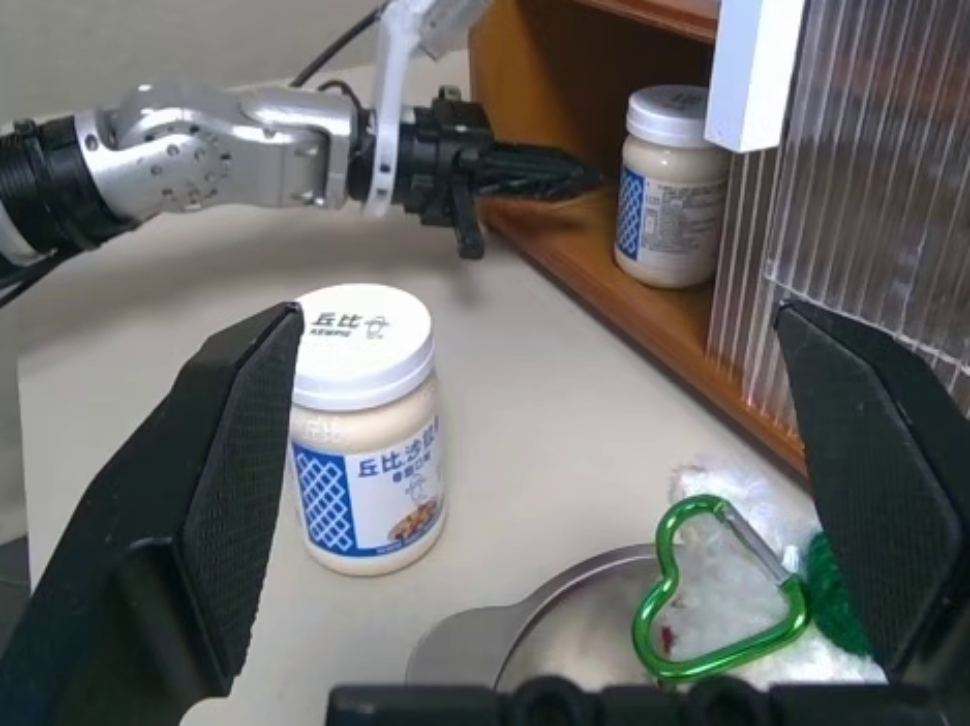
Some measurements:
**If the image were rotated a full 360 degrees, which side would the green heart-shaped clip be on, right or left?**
right

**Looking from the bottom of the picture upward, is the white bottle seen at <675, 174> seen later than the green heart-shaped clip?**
yes

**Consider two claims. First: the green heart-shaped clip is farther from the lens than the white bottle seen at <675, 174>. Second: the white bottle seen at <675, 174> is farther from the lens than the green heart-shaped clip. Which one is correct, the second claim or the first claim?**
the second claim

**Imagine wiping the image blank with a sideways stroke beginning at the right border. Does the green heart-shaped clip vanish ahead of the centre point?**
yes

